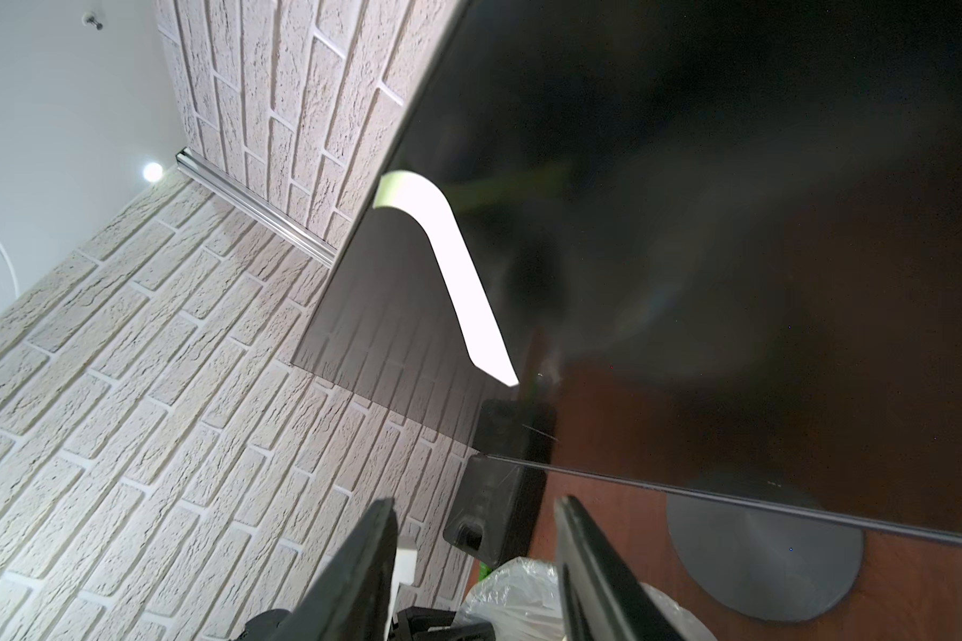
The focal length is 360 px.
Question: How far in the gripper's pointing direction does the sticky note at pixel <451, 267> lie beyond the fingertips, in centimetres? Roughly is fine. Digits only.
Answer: 8

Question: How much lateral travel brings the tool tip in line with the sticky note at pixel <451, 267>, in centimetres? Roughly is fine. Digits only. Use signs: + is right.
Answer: -1

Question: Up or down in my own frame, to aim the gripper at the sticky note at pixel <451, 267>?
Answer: up

